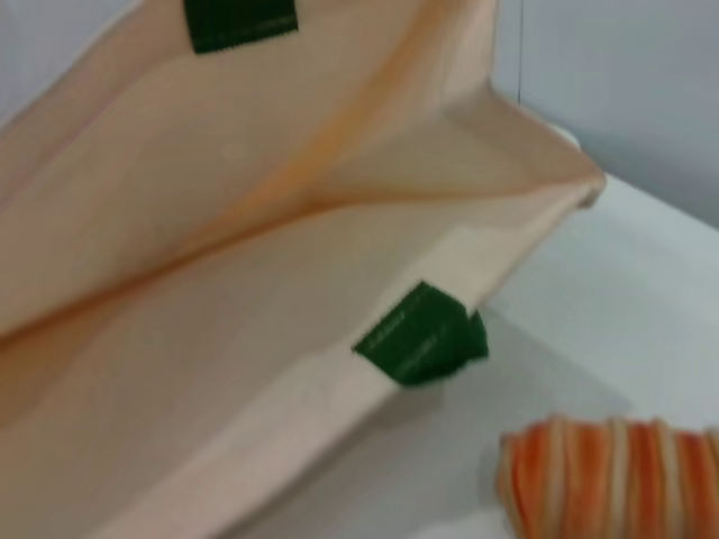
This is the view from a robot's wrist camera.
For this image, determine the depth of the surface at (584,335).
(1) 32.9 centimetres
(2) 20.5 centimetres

1

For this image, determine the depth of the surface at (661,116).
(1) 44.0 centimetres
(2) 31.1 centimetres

1

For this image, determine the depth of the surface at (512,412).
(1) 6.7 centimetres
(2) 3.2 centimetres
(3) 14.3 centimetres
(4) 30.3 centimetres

4

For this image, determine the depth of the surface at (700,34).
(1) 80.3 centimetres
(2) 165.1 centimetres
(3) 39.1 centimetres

3

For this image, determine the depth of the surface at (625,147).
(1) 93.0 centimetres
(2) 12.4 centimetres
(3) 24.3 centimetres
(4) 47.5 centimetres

4

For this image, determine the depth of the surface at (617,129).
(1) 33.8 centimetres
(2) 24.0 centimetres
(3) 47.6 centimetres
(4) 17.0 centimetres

3

